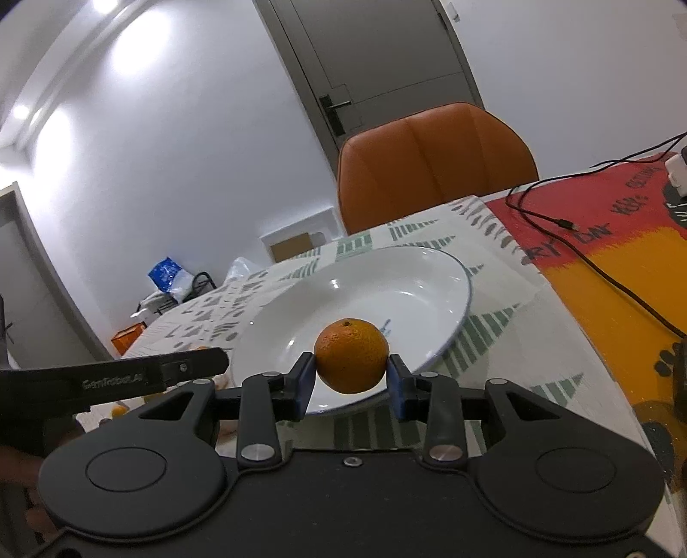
Question: Does the gap between the lens and the spot at (x=255, y=437) exceed 3.1cm? Return a boolean.
Answer: true

Question: What's the as-the-crow-flies distance from the spot at (x=428, y=324) to the spot at (x=338, y=345)?
Answer: 13.7cm

Question: Between the spot at (x=471, y=414) and the spot at (x=570, y=460), what's closest to the camera?
Answer: the spot at (x=570, y=460)

Question: In three-dimensional space, how far apart are the spot at (x=583, y=161) and the spot at (x=570, y=460)?
Answer: 112.0cm

Question: distance camera the spot at (x=428, y=324)
Answer: 24.7cm

